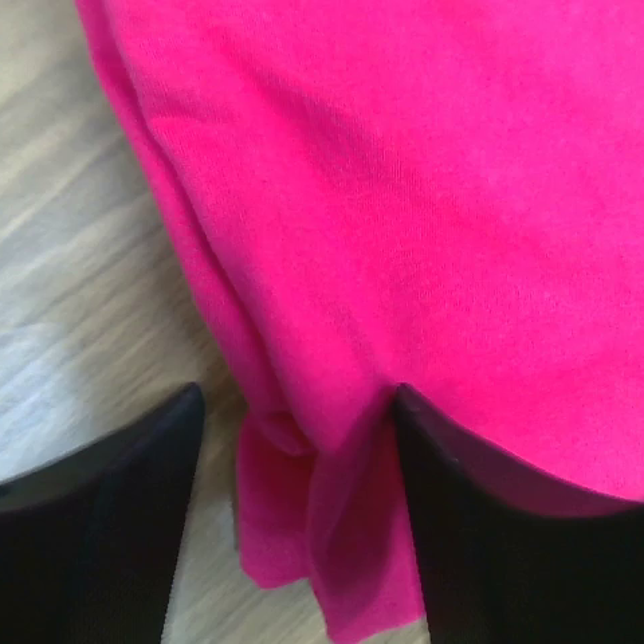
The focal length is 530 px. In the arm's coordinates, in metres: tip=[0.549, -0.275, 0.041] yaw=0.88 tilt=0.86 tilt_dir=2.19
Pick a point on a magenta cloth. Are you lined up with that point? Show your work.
Magenta cloth: at (472, 201)
Going straight down, the gripper lands at: (295, 394)
Gap right in the picture: about 0.048 m
Gap up in the picture: about 0.054 m
Picture right, in the arm's axes = (cos(yaw), sin(yaw)) = (cos(0.88), sin(0.88)) = (0.637, 0.771)
Picture up, in the arm's axes = (-sin(yaw), cos(yaw)) = (-0.771, 0.637)
Move = gap right * picture right + gap up * picture up = 0.048 * (0.637, 0.771) + 0.054 * (-0.771, 0.637) = (-0.011, 0.071) m
New position = tip + move = (0.549, -0.275) + (-0.011, 0.071) = (0.538, -0.204) m
Length of the move = sqrt((-0.011)^2 + 0.071^2) = 0.072 m
Lined up (within 0.02 m)? 0.072 >= 0.02, so no
